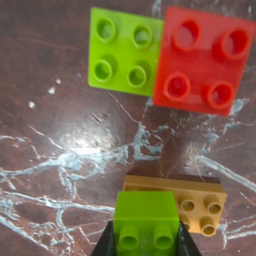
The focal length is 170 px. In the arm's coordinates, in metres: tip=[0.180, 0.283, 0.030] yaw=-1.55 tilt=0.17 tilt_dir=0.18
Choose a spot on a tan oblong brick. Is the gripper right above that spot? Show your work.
Tan oblong brick: at (201, 206)
Where the gripper would land: (145, 229)
Offset right in the image ~ 0.035 m
Offset up in the image ~ 0.005 m
Image right, in the arm's axes = (cos(yaw), sin(yaw)) = (cos(-1.55), sin(-1.55)) = (0.021, -1.000)
Image up, in the arm's axes = (-sin(yaw), cos(yaw)) = (1.000, 0.021)
Move = offset right * image right + offset up * image up = 0.035 * (0.021, -1.000) + 0.005 * (1.000, 0.021) = (0.006, -0.035) m
Target = tip + move = (0.180, 0.283) + (0.006, -0.035) = (0.186, 0.248) m
Distance to move = sqrt(0.006**2 + (-0.035)**2) = 0.036 m
Lined up (within 0.02 m)? 0.036 >= 0.02, so no
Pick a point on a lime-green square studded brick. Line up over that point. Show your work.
Lime-green square studded brick: at (146, 211)
Where the gripper would land: (145, 229)
Offset right in the image ~ 0.001 m
Offset up in the image ~ 0.016 m
Image right, in the arm's axes = (cos(yaw), sin(yaw)) = (cos(-1.55), sin(-1.55)) = (0.021, -1.000)
Image up, in the arm's axes = (-sin(yaw), cos(yaw)) = (1.000, 0.021)
Move = offset right * image right + offset up * image up = 0.001 * (0.021, -1.000) + 0.016 * (1.000, 0.021) = (0.016, -0.001) m
Target = tip + move = (0.180, 0.283) + (0.016, -0.001) = (0.196, 0.282) m
Distance to move = sqrt(0.016**2 + (-0.001)**2) = 0.016 m
Lined up to begin with (within 0.02 m)? 0.016 < 0.02, so yes
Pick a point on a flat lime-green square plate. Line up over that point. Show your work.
Flat lime-green square plate: at (123, 51)
Where the gripper would land: (145, 229)
Offset right in the image ~ -0.010 m
Offset up in the image ~ 0.087 m
Image right, in the arm's axes = (cos(yaw), sin(yaw)) = (cos(-1.55), sin(-1.55)) = (0.021, -1.000)
Image up, in the arm's axes = (-sin(yaw), cos(yaw)) = (1.000, 0.021)
Move = offset right * image right + offset up * image up = -0.010 * (0.021, -1.000) + 0.087 * (1.000, 0.021) = (0.087, 0.012) m
Target = tip + move = (0.180, 0.283) + (0.087, 0.012) = (0.267, 0.295) m
Distance to move = sqrt(0.087**2 + 0.012**2) = 0.088 m
Lined up to begin with (within 0.02 m)? 0.088 >= 0.02, so no
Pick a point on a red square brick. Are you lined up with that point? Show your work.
Red square brick: at (204, 60)
Where the gripper would land: (145, 229)
Offset right in the image ~ 0.022 m
Offset up in the image ~ 0.083 m
Image right, in the arm's axes = (cos(yaw), sin(yaw)) = (cos(-1.55), sin(-1.55)) = (0.021, -1.000)
Image up, in the arm's axes = (-sin(yaw), cos(yaw)) = (1.000, 0.021)
Move = offset right * image right + offset up * image up = 0.022 * (0.021, -1.000) + 0.083 * (1.000, 0.021) = (0.083, -0.020) m
Target = tip + move = (0.180, 0.283) + (0.083, -0.020) = (0.263, 0.263) m
Distance to move = sqrt(0.083**2 + (-0.020)**2) = 0.085 m
Lined up (within 0.02 m)? 0.085 >= 0.02, so no
